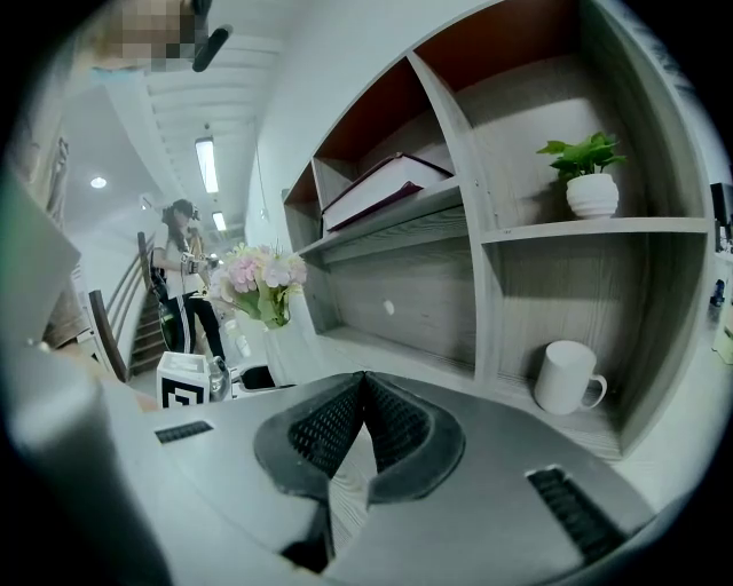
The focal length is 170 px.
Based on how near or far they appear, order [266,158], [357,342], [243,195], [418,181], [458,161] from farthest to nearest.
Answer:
[243,195], [266,158], [357,342], [418,181], [458,161]

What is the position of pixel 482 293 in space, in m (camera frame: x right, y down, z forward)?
(0.130, 0.002, 0.173)

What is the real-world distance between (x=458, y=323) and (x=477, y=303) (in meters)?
0.18

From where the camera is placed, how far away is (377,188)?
0.22m

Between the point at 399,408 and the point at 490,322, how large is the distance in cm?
18.3

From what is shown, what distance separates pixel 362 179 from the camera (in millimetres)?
228

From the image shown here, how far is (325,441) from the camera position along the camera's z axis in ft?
0.23

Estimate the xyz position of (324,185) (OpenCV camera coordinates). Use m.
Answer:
(-0.101, -0.253, 0.372)

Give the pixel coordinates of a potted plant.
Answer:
(583, 173)

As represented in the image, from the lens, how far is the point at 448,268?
327 millimetres

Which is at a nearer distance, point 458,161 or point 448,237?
point 458,161

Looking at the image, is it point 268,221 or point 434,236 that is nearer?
point 434,236

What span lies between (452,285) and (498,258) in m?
0.12

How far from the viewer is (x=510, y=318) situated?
0.26 m

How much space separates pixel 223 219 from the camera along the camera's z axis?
2931 millimetres

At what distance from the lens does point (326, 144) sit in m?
0.32

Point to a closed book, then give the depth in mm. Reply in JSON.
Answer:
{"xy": [384, 184], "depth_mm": 205}

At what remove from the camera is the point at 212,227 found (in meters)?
2.79

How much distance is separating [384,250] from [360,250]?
9.6cm
